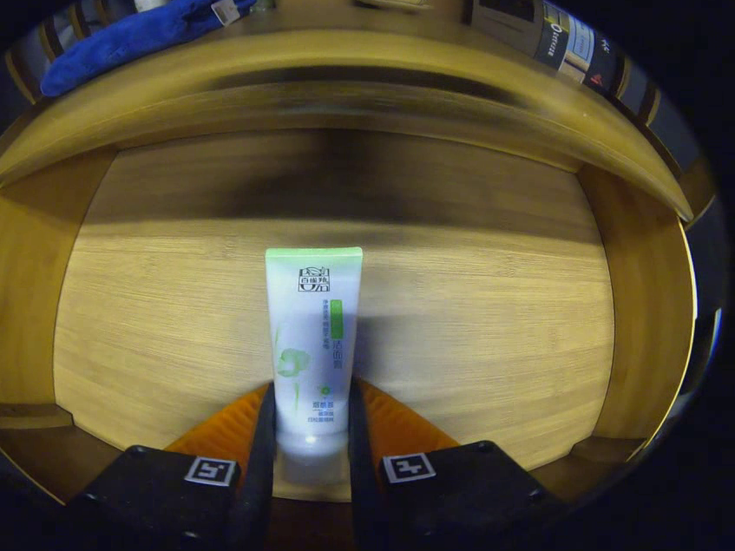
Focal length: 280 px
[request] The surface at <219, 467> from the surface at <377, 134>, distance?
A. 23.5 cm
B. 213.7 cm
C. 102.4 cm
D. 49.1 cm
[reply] A.
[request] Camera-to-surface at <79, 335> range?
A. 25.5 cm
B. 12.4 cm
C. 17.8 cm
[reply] B.
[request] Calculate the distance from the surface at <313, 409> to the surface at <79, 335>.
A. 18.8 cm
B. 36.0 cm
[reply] A.
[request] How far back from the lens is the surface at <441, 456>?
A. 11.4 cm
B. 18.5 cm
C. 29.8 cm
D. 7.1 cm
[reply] D.
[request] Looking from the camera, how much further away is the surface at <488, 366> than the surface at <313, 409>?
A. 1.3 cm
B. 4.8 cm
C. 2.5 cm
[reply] B.
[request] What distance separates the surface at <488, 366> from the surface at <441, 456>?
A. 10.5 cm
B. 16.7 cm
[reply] A.
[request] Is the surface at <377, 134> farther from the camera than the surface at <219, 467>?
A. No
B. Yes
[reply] B.
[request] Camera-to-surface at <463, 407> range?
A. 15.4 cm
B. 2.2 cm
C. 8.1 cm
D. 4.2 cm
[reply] A.
